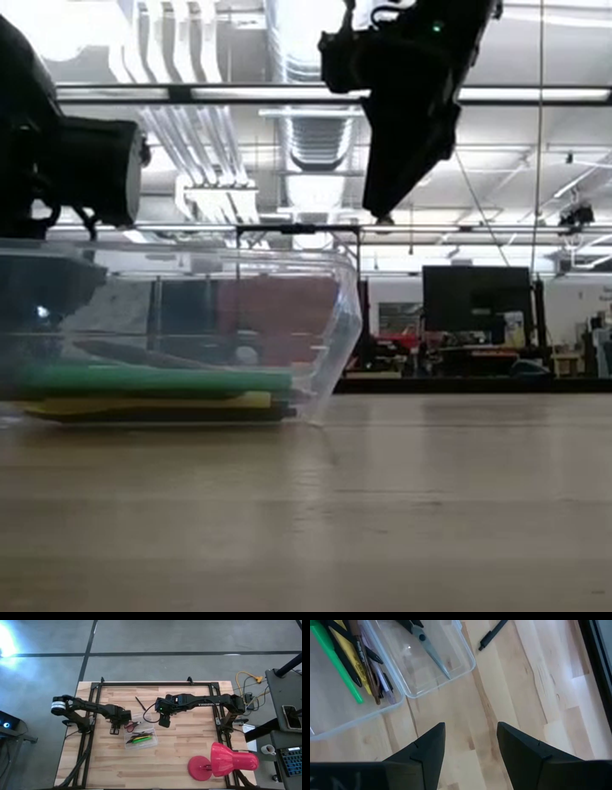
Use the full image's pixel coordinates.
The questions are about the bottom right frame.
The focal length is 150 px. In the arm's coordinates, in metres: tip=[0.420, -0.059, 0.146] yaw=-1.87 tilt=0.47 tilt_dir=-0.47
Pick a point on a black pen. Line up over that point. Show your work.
Black pen: pixel (493, 634)
Where the gripper would land: (458, 724)
Gap right in the image: about 0.060 m
Gap up in the image: about 0.164 m
Image right, in the arm's axes = (cos(yaw), sin(yaw)) = (cos(-1.87), sin(-1.87)) = (-0.295, -0.956)
Image up, in the arm's axes = (-sin(yaw), cos(yaw)) = (0.956, -0.295)
Move = gap right * image right + gap up * image up = 0.060 * (-0.295, -0.956) + 0.164 * (0.956, -0.295) = (0.139, -0.106) m
New position = tip + move = (0.420, -0.059) + (0.139, -0.106) = (0.559, -0.165) m
Length of the move = sqrt(0.139^2 + (-0.106)^2) = 0.175 m
Lined up already (within 0.02 m)? 0.175 >= 0.02, so no
